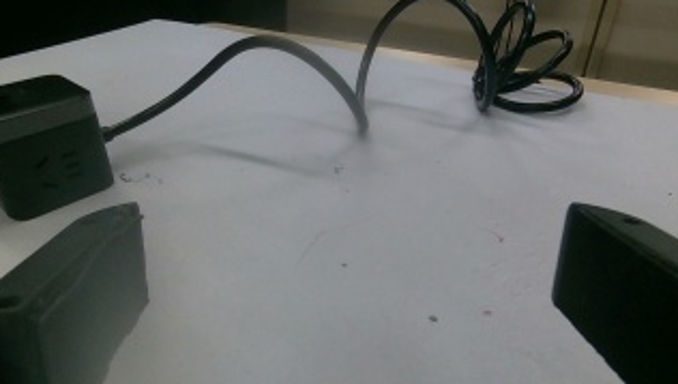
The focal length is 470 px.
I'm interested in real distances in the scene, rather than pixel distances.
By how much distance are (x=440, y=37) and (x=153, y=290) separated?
59.79 inches

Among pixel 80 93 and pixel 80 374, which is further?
pixel 80 93

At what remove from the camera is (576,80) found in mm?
374

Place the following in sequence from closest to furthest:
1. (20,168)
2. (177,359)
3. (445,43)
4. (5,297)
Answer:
(5,297) < (177,359) < (20,168) < (445,43)

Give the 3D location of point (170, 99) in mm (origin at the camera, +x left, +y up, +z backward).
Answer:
(109, 60, -295)

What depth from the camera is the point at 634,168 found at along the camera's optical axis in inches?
11.18

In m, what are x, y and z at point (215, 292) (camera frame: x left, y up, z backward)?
(0.053, -0.043, -0.196)

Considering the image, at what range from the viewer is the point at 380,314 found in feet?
0.61

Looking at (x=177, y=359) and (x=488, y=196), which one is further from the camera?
(x=488, y=196)

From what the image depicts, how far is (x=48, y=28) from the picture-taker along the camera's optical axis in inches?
38.44

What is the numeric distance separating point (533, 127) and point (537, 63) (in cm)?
124.8

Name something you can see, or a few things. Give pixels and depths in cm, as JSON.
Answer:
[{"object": "socket", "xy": [35, 146], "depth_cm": 22.4}]

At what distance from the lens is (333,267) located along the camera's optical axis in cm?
21.0

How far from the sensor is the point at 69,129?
23.3cm

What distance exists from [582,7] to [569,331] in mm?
1407

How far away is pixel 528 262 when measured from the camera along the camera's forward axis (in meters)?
0.21

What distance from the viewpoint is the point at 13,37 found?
0.92 metres

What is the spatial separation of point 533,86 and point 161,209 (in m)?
0.32
